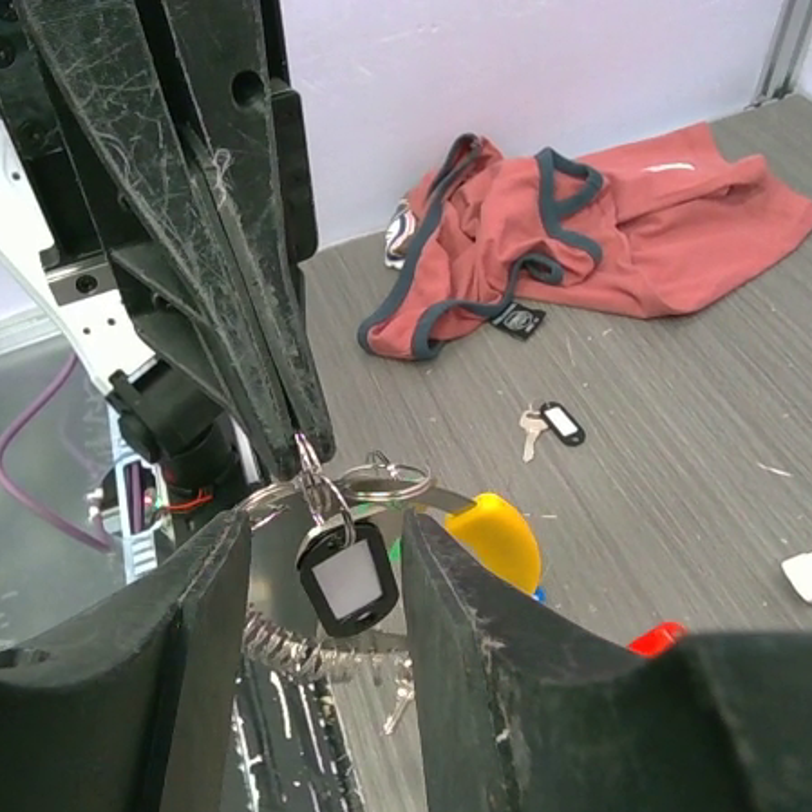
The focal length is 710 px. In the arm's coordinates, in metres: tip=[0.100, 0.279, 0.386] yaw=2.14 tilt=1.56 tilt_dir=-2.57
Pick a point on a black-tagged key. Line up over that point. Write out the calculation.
Black-tagged key: at (349, 583)
Spot straight below the gripper: (334, 560)
Error right in the image ~ 0.003 m
Error up in the image ~ -0.003 m
Image right, in the arm's axes = (cos(yaw), sin(yaw)) = (cos(2.14), sin(2.14)) = (-0.539, 0.842)
Image up, in the arm's axes = (-sin(yaw), cos(yaw)) = (-0.842, -0.539)
Move = error right * image right + error up * image up = 0.003 * (-0.539, 0.842) + (-0.003) * (-0.842, -0.539) = (0.001, 0.004) m
Target = tip + move = (0.100, 0.279) + (0.001, 0.004) = (0.101, 0.283) m
Length of the move = sqrt(0.001**2 + 0.004**2) = 0.004 m
Lined up to begin with (within 0.02 m)? 0.004 < 0.02, so yes
